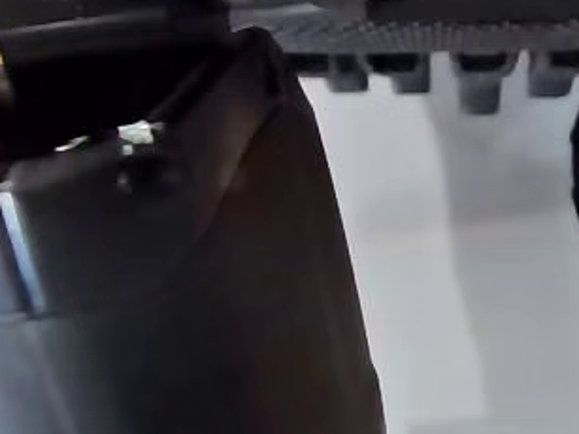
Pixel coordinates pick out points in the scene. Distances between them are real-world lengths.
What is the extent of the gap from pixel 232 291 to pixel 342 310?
2.5 centimetres

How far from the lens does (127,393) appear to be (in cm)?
6.1

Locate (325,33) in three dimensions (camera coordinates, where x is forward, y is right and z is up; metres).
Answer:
(0.077, 0.005, 0.026)

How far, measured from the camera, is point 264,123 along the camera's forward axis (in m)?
0.07

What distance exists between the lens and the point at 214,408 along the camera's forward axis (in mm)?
64

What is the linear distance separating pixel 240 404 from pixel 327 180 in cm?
3.0

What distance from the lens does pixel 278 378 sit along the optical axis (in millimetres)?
69

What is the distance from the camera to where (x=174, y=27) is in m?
0.07

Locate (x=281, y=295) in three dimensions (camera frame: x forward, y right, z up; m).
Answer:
(0.069, -0.001, -0.009)

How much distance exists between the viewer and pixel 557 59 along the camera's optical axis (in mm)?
83

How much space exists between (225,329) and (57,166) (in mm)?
23

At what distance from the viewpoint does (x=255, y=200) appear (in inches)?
2.53

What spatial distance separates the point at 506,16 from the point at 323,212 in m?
0.04

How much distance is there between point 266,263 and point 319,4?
0.102 ft

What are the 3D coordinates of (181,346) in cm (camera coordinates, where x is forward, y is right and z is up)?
(6.0, -1.0, -1.2)

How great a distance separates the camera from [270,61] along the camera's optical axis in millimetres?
69

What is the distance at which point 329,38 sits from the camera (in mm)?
80
